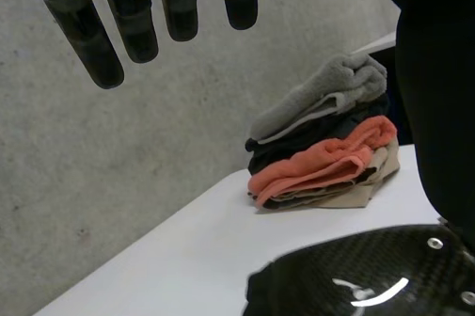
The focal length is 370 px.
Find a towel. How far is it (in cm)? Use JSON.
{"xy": [349, 81], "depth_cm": 53.4}
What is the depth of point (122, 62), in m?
0.783
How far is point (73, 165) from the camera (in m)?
0.680
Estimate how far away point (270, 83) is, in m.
1.199
